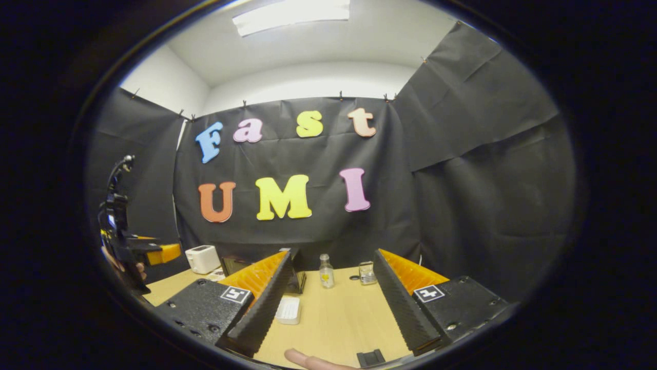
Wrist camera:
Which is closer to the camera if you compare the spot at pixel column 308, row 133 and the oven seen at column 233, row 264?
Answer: The oven seen at column 233, row 264.
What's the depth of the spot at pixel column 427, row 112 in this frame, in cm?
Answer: 78.7 cm.
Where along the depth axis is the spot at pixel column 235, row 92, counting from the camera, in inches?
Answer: 57.3 in.
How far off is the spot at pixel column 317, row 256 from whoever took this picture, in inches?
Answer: 37.8 in.
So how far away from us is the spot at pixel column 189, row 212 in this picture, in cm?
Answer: 89.3 cm.
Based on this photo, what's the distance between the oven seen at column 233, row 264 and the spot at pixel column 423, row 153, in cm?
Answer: 125.3 cm.
